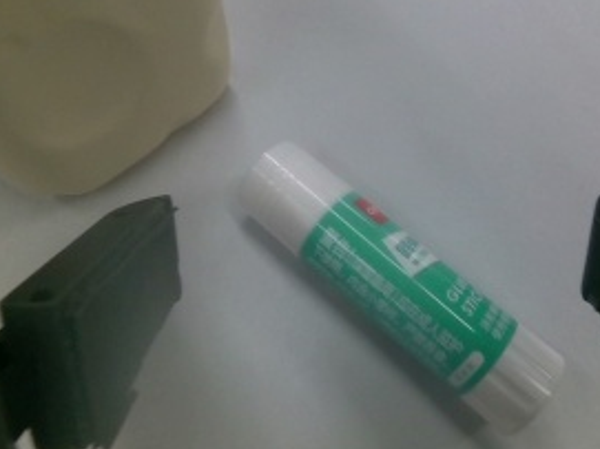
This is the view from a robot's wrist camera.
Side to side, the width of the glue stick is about 2.3 centimeters.
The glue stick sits 11.7 centimeters from the camera.
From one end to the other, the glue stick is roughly 9.4 centimeters.
